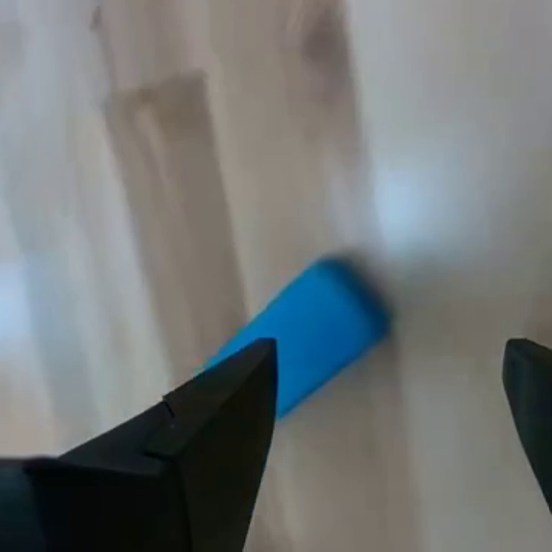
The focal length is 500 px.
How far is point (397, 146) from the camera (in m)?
0.122
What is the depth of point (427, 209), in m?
0.122
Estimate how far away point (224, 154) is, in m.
0.139
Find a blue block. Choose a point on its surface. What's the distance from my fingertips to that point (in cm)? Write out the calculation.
Where the fingertips would meet: at (391, 367), depth ≈ 11.0 cm
Blue block: at (302, 338), depth ≈ 12.6 cm
Forward = object depth - fingertip depth = 12.6 - 11.0 = 1.6 cm
Right of the fingertips ≈ -2.1 cm
Down from the fingertips ≈ -0.5 cm
Distance = √(forward² + right² + down²) = √(1.6² + (-2.1)² + (-0.5)²) = 2.7 cm
